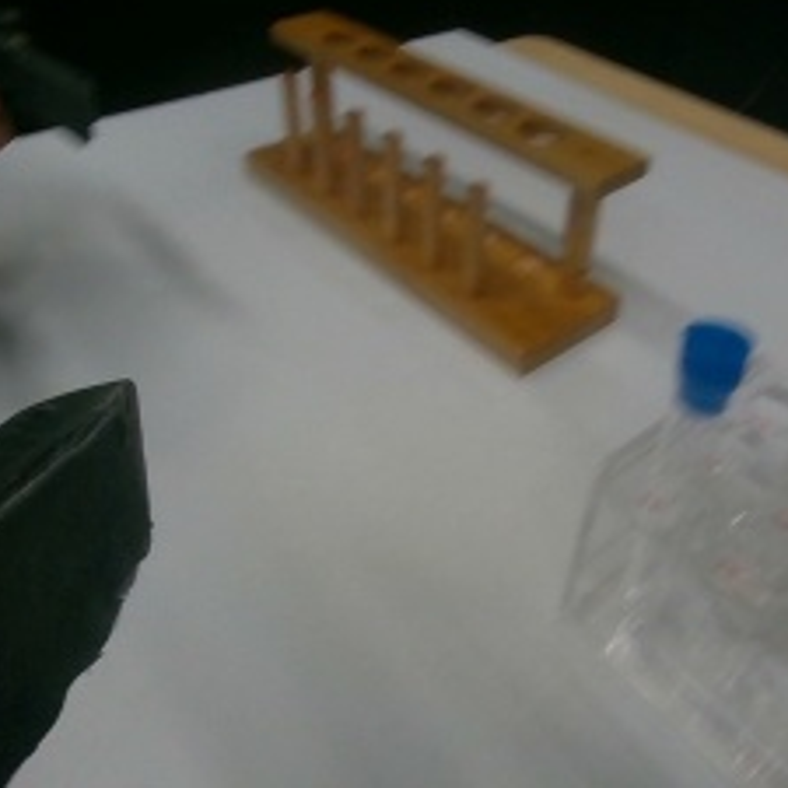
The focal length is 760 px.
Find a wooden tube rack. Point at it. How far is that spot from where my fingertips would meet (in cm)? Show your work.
Where the fingertips would meet: at (496, 411), depth ≈ 11.2 cm
Wooden tube rack: at (523, 295), depth ≈ 36.1 cm
Ahead = object depth - fingertip depth = 36.1 - 11.2 = 24.9 cm
Right of the fingertips ≈ 3.2 cm
Down from the fingertips ≈ -4.0 cm
Distance = sqrt(ahead^2 + right^2 + down^2) = sqrt(24.9^2 + 3.2^2 + (-4.0)^2) = 25.4 cm
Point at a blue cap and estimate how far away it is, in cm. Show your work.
Position in the image: (712, 341)
Edge pixels: (699, 412), (721, 324)
Size in pixels = sqrt((721 - 699)^2 + (412 - 324)^2) = 91 px
Actual size ≈ 2.2 cm
Distance from the camera = focal length * actual size / size in pixels = 760 * 2.2 / 91 = 18.4 cm
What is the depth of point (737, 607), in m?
0.18
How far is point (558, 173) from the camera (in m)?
0.31
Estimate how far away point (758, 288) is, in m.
0.40
